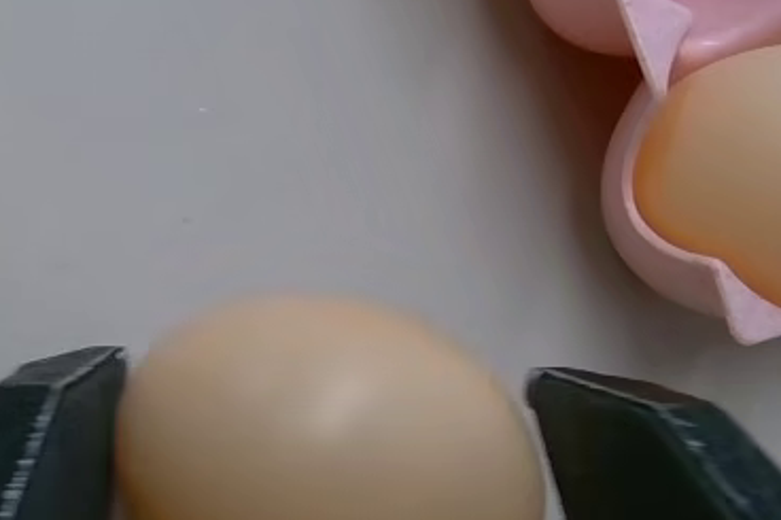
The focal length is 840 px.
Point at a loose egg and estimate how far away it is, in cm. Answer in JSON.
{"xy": [327, 474], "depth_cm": 7.8}
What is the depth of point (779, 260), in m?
0.108
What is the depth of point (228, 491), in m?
0.081
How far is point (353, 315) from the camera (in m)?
0.091
